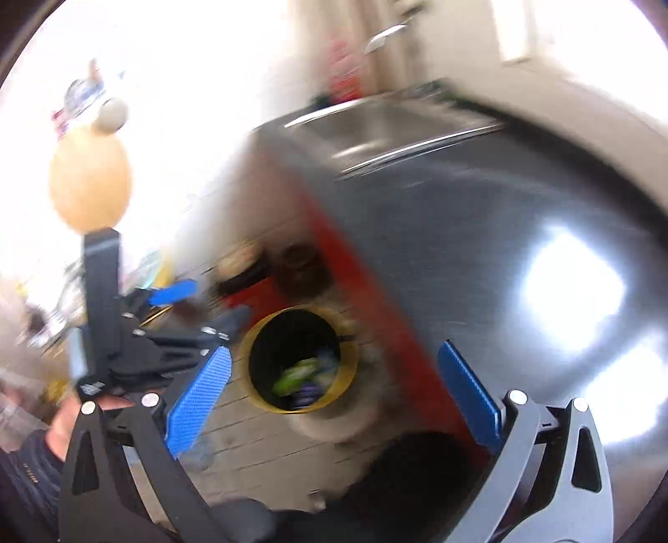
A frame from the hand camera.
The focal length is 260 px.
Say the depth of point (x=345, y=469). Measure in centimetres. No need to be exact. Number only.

68

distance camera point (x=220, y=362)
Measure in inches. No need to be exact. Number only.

4

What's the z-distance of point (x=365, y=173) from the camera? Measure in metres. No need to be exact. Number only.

0.37

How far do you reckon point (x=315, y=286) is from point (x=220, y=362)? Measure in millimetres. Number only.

1086

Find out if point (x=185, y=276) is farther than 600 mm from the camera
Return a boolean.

true

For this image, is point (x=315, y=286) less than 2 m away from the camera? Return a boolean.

true

